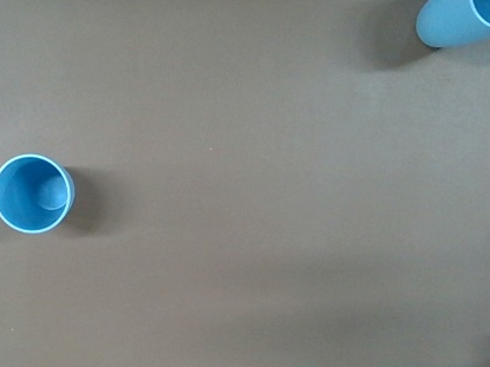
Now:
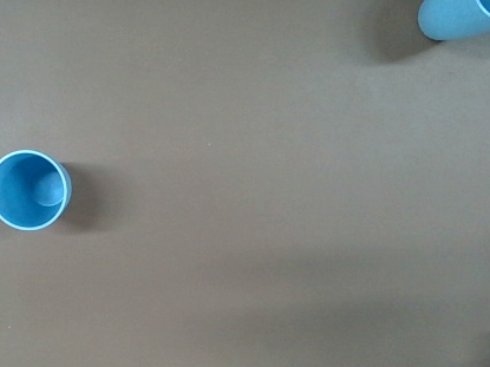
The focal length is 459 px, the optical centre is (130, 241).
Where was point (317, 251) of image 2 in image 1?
[317, 255]
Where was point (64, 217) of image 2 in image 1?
[67, 221]
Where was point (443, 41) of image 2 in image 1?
[441, 49]
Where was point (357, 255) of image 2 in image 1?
[357, 258]
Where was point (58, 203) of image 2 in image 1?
[61, 207]
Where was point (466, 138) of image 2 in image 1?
[465, 143]
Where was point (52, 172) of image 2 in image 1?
[56, 176]
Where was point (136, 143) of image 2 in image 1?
[138, 147]
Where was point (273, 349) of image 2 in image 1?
[274, 352]
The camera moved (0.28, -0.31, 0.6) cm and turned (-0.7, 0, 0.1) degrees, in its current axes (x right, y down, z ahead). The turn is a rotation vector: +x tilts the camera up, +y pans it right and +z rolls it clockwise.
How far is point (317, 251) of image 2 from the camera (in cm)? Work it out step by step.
In image 1: (317, 255)
Lens distortion: small
Without the rotation = (317, 255) rotated by (0.7, 0, -0.1) degrees = (317, 249)
Shift in y = 249 - 251 = -2 px, too small to triangulate
Depth ≈ 56.1 cm
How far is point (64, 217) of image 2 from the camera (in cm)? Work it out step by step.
In image 1: (67, 221)
Lens distortion: small
Without the rotation = (67, 221) rotated by (0.7, 0, -0.1) degrees = (67, 215)
Shift in x = 67 - 64 = 3 px, too small to triangulate
Depth ≈ 55.9 cm
